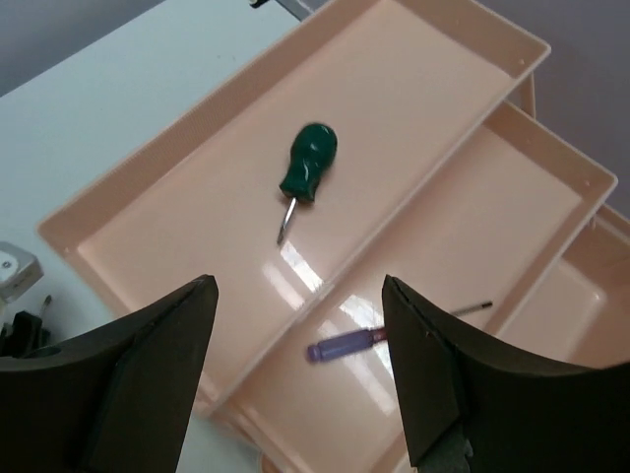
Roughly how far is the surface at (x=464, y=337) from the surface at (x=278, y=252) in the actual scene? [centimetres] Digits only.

20.6

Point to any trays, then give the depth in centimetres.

(x=298, y=286), 27.7 cm

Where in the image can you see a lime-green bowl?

not visible

